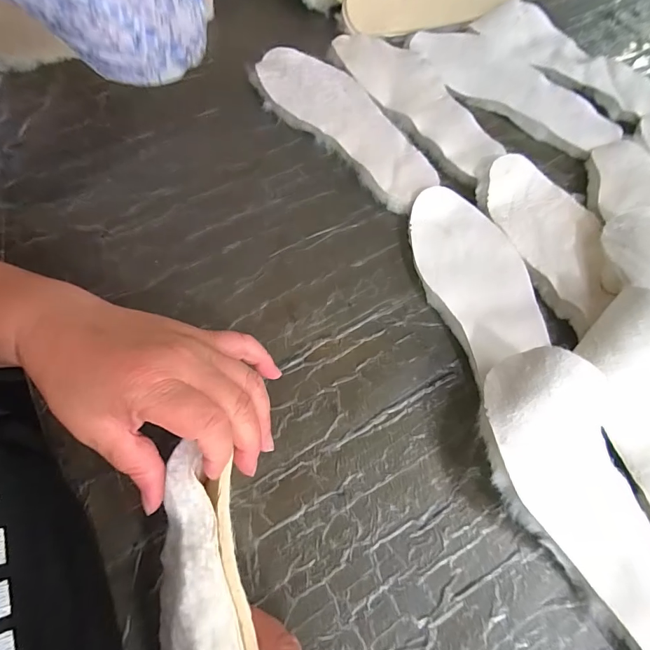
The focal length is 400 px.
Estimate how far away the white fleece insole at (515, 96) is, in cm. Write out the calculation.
Opposite edges: (417, 34), (608, 144)
Real size: about 26.5 cm
Size in pixels = sqrt((608 - 417)^2 + (144 - 34)^2) = 220 px
Depth = focal length * real size / size in pixels = 400 * 26.5 / 220 = 48.2 cm
